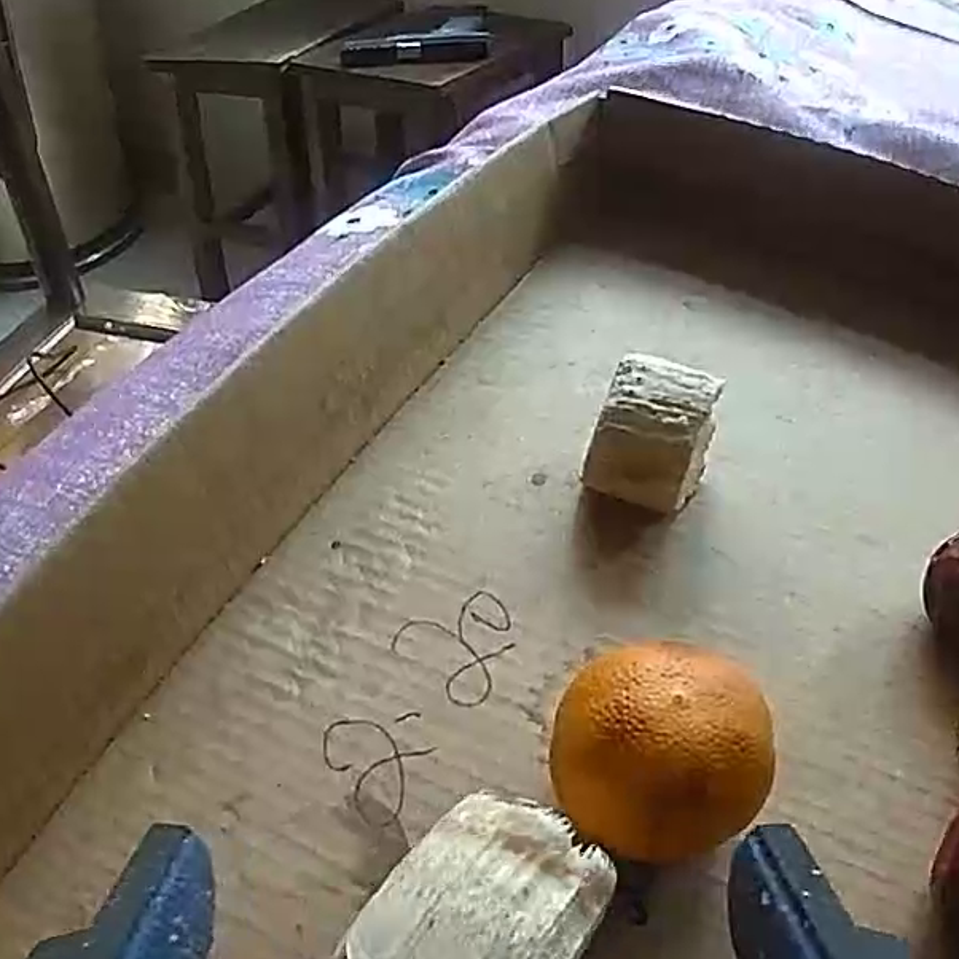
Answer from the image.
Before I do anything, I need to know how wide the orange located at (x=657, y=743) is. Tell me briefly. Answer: About 3.2 centimetres across.
